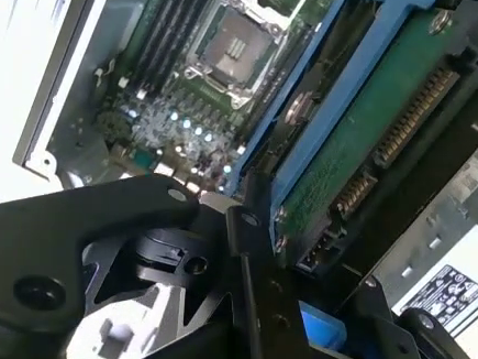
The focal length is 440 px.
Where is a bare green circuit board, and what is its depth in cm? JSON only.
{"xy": [412, 58], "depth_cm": 10.6}
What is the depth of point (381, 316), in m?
0.115
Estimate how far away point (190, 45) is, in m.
0.440
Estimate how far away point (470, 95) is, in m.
0.096
